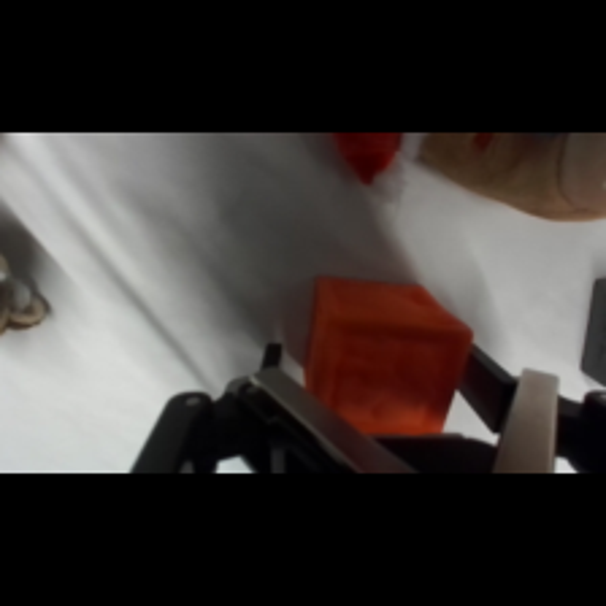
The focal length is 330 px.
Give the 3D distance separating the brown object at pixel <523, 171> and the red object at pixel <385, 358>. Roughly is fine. Estimated: 7 cm.
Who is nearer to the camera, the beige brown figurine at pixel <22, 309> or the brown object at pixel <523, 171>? Pretty sure it's the brown object.
